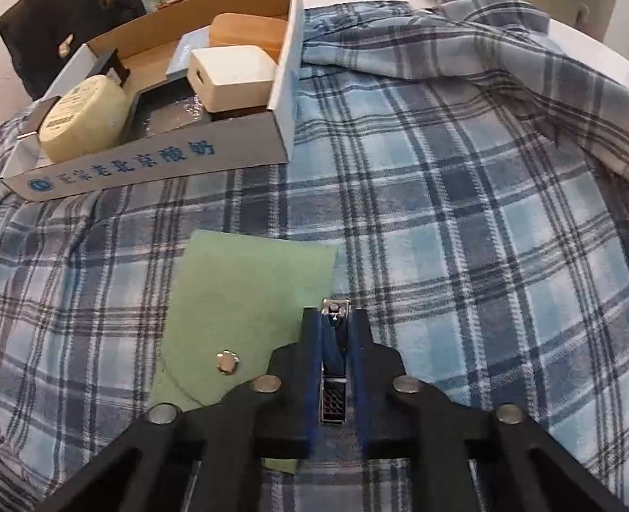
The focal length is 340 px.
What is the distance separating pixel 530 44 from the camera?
133 mm

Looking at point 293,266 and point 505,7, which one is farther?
point 505,7

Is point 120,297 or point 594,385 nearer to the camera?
point 594,385

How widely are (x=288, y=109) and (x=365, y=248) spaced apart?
0.269 ft

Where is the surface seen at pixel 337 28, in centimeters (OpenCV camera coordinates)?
(1.6, -17.6, 21.9)

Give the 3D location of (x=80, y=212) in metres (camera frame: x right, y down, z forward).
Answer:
(-0.155, -0.026, 0.182)

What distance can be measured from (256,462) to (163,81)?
0.788 feet

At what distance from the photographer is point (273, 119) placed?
0.144 m

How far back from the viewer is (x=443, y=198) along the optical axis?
0.152 metres

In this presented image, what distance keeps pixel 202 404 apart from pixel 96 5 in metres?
1.485

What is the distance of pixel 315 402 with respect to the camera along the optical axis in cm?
7.8

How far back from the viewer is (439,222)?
0.479ft

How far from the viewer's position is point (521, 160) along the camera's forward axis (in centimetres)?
15.2

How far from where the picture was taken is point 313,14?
0.823ft

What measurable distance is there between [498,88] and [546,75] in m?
0.037

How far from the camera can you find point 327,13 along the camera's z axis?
0.809 ft

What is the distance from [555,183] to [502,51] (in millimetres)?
78

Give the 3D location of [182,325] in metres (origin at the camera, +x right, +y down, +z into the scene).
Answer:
(-0.058, 0.031, 0.138)

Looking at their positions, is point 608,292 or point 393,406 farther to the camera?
point 608,292

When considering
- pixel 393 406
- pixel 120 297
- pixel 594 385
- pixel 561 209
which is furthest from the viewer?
pixel 120 297

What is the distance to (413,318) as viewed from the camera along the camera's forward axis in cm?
13.0

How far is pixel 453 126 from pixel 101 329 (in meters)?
0.223

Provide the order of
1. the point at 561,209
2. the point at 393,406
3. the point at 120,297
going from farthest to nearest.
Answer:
the point at 120,297 → the point at 561,209 → the point at 393,406
